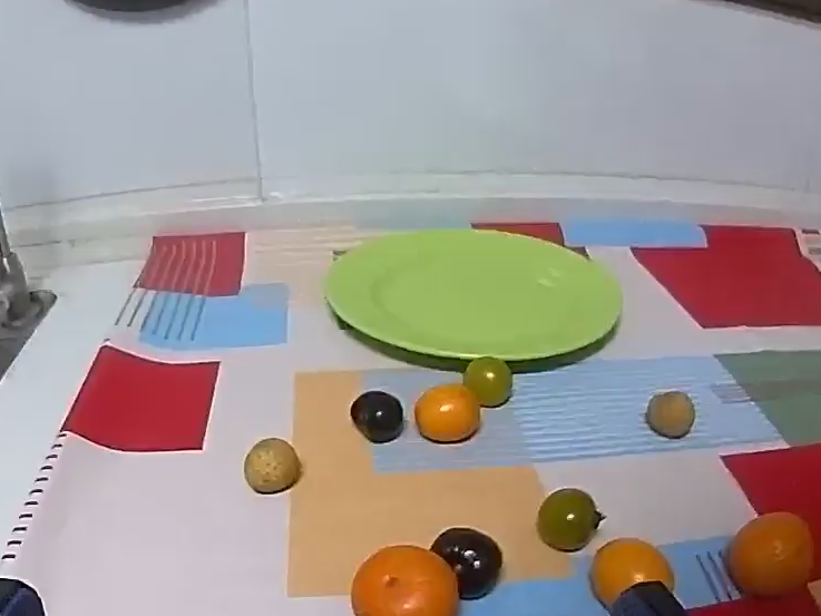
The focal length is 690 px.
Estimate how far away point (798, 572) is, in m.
0.24
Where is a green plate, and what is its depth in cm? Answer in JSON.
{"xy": [449, 291], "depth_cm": 50.6}
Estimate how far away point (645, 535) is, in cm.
29.5
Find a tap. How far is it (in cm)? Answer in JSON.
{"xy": [3, 265], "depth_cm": 52.9}
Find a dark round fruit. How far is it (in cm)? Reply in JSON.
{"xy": [475, 557], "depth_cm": 26.4}
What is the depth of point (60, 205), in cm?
60.0
